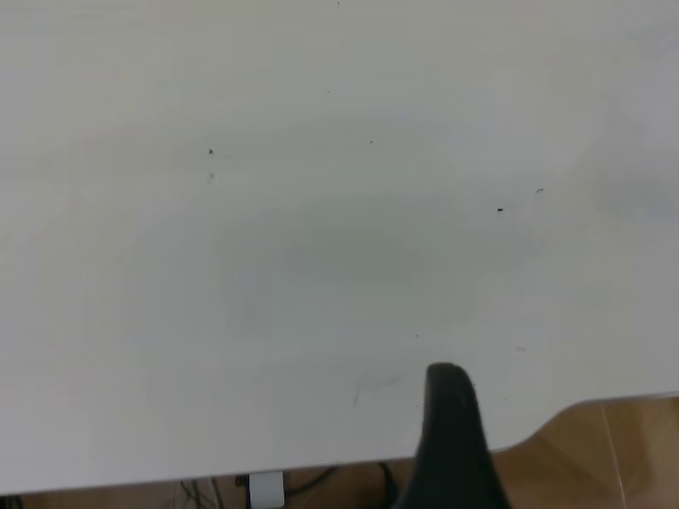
Does the camera see the wooden floor seen at [615, 445] at a greater distance than point [299, 400]?
Answer: yes
Does the camera see point [615, 385] at a greater distance than point [632, 40]?
Answer: no
Does the camera see point [188, 60] at a greater distance than point [143, 397]?
Answer: yes
What's the depth of point [480, 25] in this frame? No need to be exact. Don't use digits.
Answer: twenty inches
Estimate, in the real 3D scene, the distance from the wooden floor seen at [615, 445] to point [480, 25]. No need to be exact. Don't use digits.
Answer: forty inches
Find the distance between point [524, 220] and the camera. No need to be exact. Don't use digits.
Answer: eighteen inches
